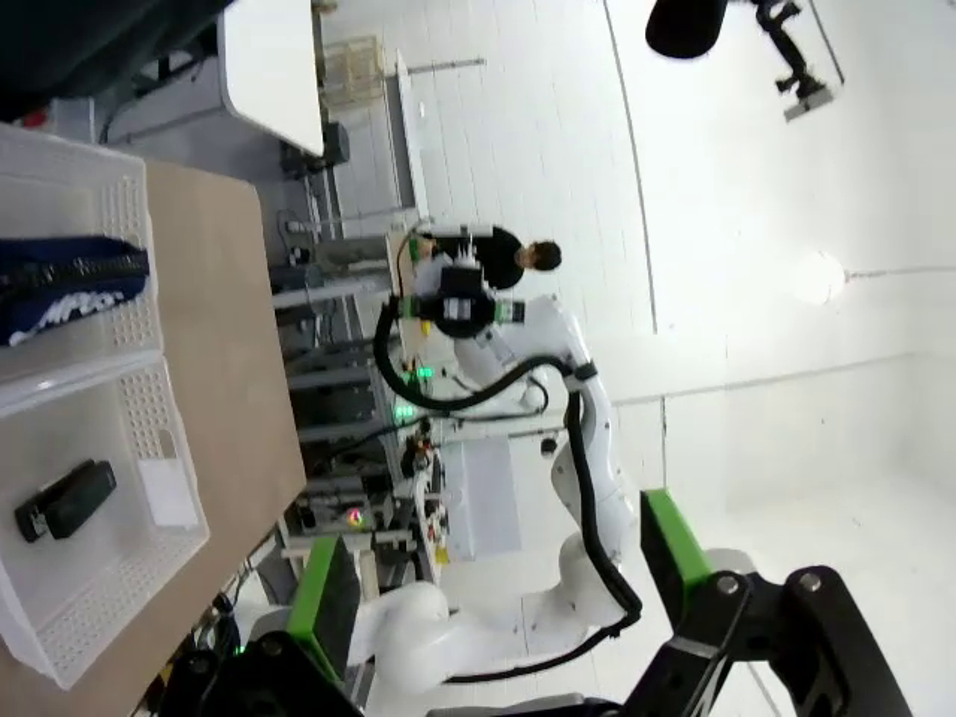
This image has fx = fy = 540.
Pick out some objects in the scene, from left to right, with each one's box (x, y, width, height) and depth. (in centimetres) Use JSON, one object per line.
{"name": "white plastic basket", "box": [0, 358, 209, 331], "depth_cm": 35.4}
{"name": "white plastic basket", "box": [0, 125, 163, 280], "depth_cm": 39.3}
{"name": "navy blue pouch", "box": [0, 236, 149, 111], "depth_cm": 30.8}
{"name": "black stapler", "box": [15, 460, 102, 82], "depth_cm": 34.0}
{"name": "white table", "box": [108, 0, 216, 157], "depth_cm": 96.8}
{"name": "beige wire basket", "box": [321, 36, 64, 73], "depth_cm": 337.7}
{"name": "white table", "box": [396, 52, 33, 166], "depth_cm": 325.0}

